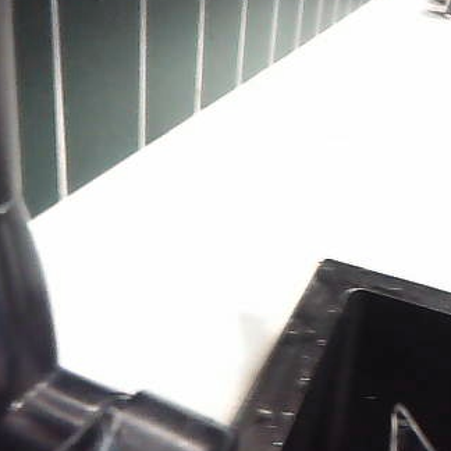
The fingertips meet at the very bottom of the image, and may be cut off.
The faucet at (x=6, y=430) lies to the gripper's left.
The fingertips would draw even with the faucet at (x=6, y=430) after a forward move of four centimetres.
